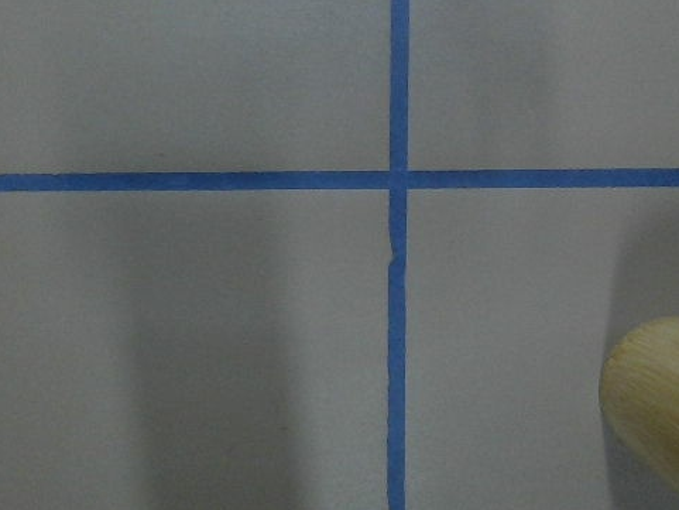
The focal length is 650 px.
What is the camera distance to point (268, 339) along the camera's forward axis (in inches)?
14.56

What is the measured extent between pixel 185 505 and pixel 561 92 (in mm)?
313

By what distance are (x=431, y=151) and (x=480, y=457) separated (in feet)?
0.570

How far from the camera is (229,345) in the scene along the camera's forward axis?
0.371 metres

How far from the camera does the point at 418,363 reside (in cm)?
36.7

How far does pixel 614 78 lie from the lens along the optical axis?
0.348 m

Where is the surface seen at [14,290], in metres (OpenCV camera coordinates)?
(-0.183, 0.020, 0.374)

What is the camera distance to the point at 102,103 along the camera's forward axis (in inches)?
14.28

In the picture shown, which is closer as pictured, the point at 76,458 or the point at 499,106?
the point at 499,106

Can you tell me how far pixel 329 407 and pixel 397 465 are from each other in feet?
0.166

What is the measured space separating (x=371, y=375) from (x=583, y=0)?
235 millimetres

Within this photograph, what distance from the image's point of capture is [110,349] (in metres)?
0.374

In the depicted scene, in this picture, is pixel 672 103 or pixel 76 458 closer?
pixel 672 103

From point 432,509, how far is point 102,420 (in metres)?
0.195

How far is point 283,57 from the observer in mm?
356

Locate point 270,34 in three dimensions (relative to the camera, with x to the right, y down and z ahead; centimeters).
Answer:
(-3.8, -12.0, 35.5)

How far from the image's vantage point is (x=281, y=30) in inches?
13.97

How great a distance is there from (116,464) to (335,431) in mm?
127

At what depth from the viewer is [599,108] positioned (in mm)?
350

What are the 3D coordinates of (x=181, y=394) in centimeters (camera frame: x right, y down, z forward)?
(-9.0, 7.9, 37.5)
